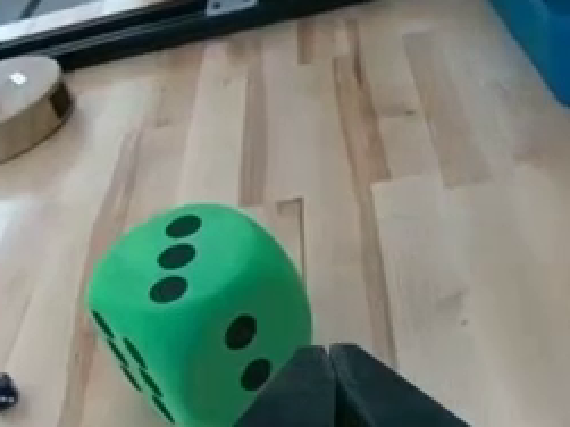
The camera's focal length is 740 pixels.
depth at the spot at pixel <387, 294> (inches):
15.3
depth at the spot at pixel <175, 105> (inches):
24.2
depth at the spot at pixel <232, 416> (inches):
13.0
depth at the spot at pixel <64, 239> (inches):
19.7
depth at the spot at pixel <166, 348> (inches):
11.8
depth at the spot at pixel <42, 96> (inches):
24.4
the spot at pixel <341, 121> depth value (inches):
21.0
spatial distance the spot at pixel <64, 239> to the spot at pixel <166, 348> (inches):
9.0
